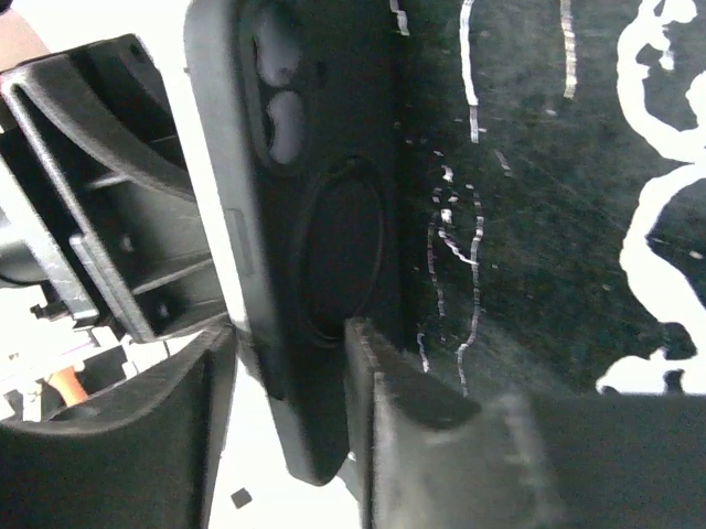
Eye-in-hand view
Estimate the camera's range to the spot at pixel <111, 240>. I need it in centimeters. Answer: 15.4 cm.
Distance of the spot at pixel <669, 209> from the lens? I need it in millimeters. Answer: 103 mm.
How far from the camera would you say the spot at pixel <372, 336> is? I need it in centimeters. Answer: 12.1 cm.
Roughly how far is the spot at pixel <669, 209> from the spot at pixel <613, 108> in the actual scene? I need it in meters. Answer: 0.024 m.
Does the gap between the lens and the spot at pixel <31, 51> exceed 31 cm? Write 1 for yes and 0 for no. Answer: 0
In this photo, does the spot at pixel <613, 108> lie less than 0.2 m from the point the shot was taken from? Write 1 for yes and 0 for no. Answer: 1
